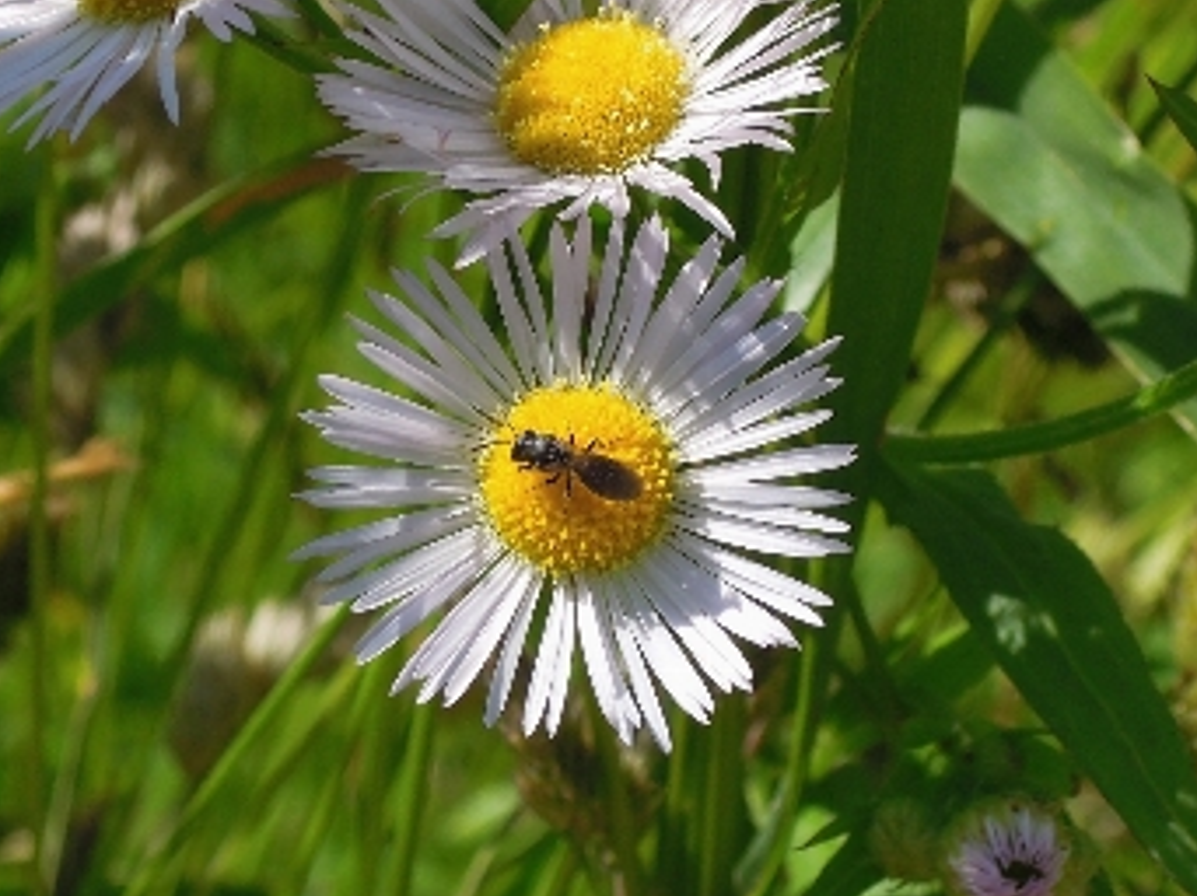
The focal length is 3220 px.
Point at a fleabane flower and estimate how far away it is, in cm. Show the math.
Pixel: (579, 477)
Edges: (299, 554), (824, 414)
Apparent span = √((824 − 299)² + (554 − 414)²) = 543 px
Physical span ≈ 2.3 cm
Distance = focal length × physical span ÷ apparent span = 3220 × 2.3 ÷ 543 = 13.6 cm
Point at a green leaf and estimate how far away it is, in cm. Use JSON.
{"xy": [901, 124], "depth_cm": 14.0}
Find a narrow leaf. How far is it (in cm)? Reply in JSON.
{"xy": [1076, 670], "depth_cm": 14.0}
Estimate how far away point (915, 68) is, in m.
0.139
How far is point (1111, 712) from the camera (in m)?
0.139
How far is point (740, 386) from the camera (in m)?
0.132
